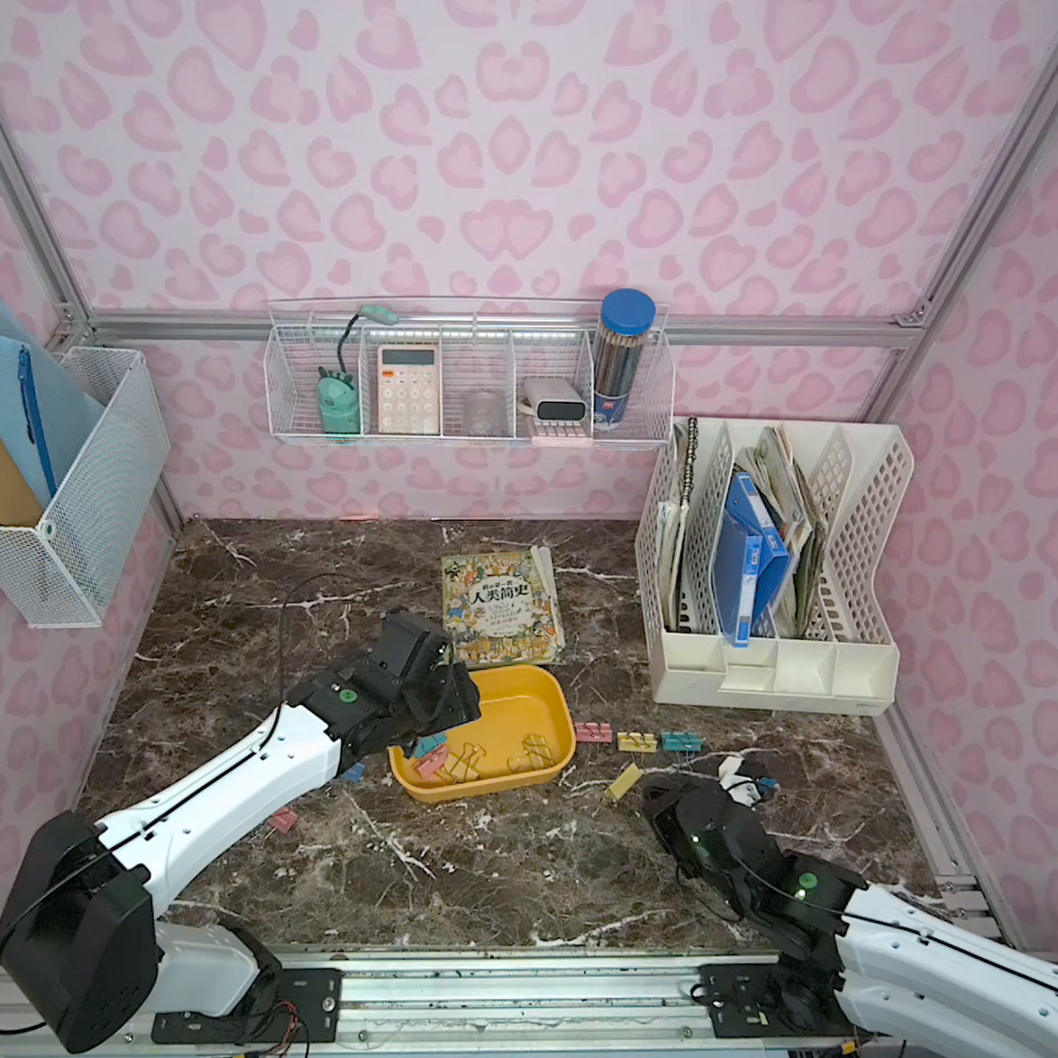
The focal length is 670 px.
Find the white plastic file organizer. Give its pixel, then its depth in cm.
(765, 542), 87.9 cm
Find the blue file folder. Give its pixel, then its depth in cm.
(752, 556), 88.2 cm
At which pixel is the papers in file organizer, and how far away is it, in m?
(776, 469), 0.939 m
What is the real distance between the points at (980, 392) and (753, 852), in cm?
69.8
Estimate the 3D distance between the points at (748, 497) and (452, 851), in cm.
62.4
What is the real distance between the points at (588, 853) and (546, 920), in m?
0.097
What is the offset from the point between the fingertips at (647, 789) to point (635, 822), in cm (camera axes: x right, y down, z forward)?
-0.9, 5.0, 2.4
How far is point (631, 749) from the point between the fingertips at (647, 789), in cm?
8.2
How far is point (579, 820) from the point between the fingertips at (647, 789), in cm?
9.9
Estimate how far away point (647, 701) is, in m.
0.998
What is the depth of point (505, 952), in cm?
80.0
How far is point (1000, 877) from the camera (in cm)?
86.9
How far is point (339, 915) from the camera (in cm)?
81.2
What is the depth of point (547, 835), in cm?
87.2
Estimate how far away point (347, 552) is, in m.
1.189
